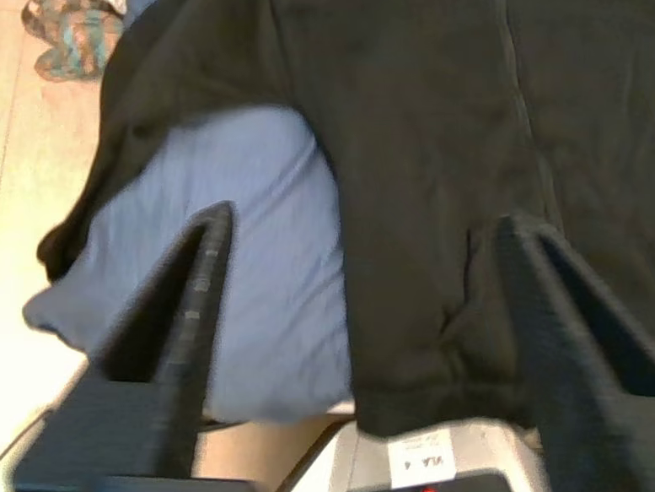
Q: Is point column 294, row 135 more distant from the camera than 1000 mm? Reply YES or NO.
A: NO
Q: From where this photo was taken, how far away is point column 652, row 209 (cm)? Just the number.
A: 53.2
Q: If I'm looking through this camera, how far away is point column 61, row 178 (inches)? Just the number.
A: 43.2
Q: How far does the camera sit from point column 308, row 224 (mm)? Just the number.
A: 463
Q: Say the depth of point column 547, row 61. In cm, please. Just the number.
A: 55.8
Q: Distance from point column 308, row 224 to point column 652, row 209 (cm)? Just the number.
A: 33.9
